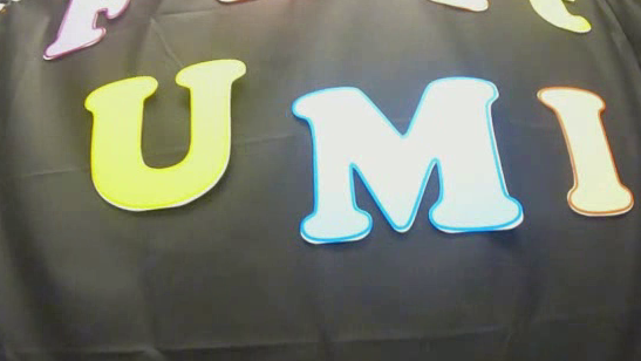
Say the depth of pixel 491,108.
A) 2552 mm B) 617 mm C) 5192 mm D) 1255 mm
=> B
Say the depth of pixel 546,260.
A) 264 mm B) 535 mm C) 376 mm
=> B
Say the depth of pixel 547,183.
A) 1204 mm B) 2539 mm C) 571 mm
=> C
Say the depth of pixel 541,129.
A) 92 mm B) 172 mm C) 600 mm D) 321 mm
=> C
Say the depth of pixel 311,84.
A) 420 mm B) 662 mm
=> B
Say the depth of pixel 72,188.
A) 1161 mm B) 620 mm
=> B
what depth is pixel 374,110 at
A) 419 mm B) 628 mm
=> B
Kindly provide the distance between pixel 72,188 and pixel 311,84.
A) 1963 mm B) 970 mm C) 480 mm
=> C
